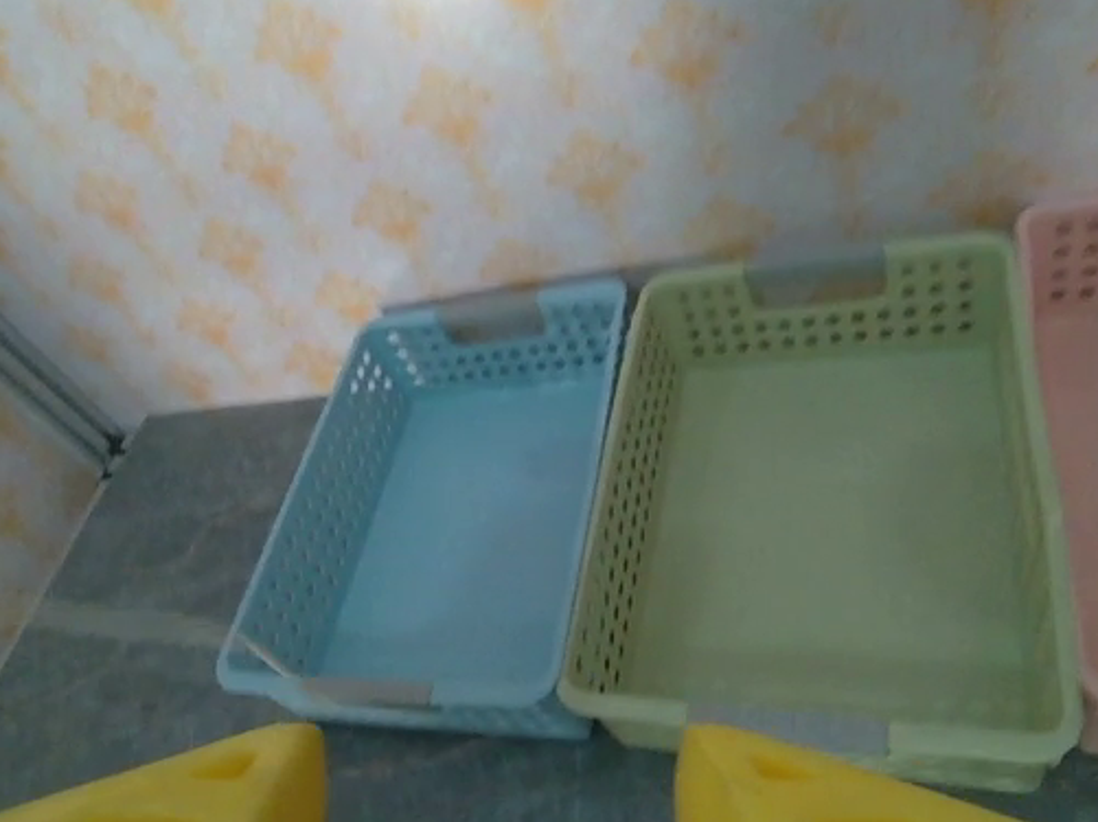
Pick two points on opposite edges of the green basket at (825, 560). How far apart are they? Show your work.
Physical span ≈ 21.4 cm
Edges: (604, 465), (1059, 520)
Apparent span = sqrt((1059 - 604)^2 + (520 - 465)^2) = 458 px
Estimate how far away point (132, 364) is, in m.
0.783
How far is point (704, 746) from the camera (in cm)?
8.4
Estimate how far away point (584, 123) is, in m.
0.499
